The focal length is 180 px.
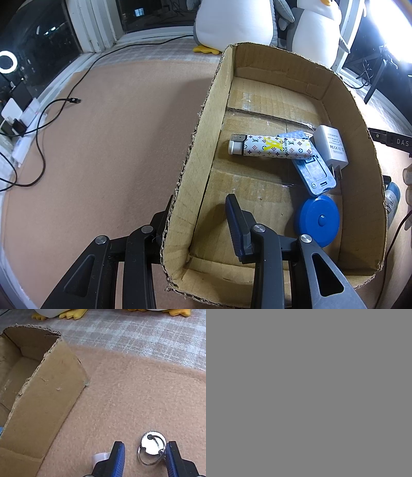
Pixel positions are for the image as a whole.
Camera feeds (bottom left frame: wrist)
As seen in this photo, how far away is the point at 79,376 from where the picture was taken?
0.173 meters

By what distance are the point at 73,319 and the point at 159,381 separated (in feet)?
0.646

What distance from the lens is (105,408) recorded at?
0.553 ft

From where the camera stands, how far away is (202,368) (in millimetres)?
156

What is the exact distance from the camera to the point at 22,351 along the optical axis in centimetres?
26.1

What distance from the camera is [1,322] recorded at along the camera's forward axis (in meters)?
0.460

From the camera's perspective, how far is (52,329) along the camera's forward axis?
0.153 metres

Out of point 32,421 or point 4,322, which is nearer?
point 32,421

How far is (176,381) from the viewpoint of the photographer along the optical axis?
156 millimetres

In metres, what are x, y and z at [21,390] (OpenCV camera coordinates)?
(-0.060, -0.002, 0.121)

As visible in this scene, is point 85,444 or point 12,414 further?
point 85,444

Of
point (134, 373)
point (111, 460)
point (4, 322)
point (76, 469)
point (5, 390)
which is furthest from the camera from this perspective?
point (4, 322)

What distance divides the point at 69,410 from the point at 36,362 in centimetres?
10.8

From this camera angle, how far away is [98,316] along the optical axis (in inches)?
10.34

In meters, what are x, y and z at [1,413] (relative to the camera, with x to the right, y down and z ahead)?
(-0.146, 0.027, 0.218)

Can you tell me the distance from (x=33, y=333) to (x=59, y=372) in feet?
0.257

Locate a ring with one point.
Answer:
(150, 449)

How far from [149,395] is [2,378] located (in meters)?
0.232
